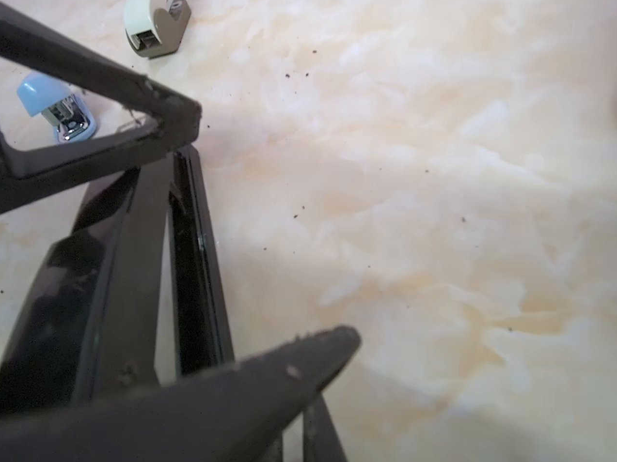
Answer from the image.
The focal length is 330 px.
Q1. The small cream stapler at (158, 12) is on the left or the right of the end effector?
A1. left

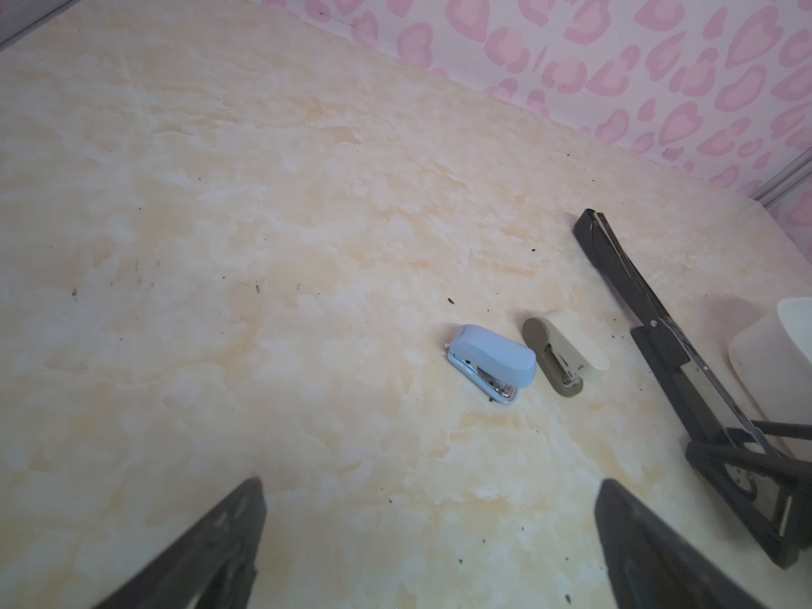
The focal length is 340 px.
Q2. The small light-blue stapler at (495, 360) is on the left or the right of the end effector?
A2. right

